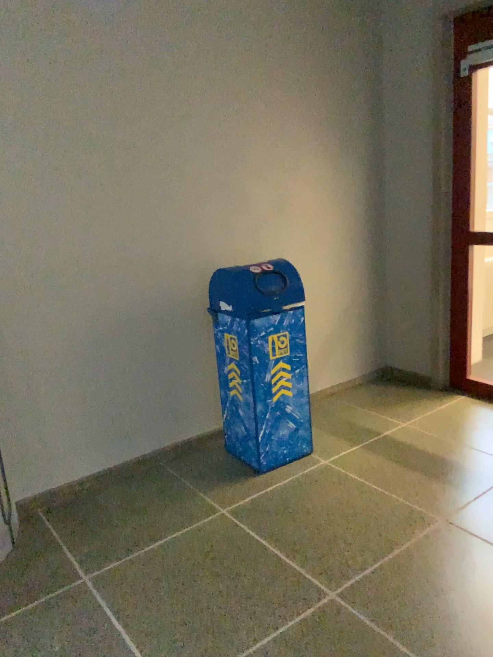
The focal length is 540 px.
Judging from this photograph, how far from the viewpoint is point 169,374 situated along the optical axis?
310 centimetres

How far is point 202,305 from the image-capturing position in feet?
10.3

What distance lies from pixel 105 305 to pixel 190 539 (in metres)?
1.22

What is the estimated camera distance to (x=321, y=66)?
11.2 ft

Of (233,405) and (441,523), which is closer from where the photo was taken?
(441,523)

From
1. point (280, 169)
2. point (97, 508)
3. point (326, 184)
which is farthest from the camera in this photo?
point (326, 184)

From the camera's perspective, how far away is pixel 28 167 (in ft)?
8.17

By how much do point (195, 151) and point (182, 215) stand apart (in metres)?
0.36

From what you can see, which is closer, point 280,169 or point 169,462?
point 169,462

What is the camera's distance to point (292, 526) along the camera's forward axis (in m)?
2.42

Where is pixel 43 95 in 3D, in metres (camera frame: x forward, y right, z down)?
(2.49, -0.92, -1.04)

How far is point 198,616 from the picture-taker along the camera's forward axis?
1948 mm

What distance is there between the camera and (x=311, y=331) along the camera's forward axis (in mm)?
3678

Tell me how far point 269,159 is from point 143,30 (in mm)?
991

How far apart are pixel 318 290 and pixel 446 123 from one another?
1.32 meters

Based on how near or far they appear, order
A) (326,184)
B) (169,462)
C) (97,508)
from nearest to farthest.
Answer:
(97,508) < (169,462) < (326,184)

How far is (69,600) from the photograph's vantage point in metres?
2.07

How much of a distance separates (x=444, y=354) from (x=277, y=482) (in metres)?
1.70

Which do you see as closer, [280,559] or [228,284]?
[280,559]

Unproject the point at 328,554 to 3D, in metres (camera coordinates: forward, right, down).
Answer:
(2.21, 0.34, 0.95)

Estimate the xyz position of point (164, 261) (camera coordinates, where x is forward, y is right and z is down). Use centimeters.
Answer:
(298, -44, -33)

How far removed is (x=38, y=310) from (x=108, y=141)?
90 cm

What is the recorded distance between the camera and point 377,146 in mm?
3822
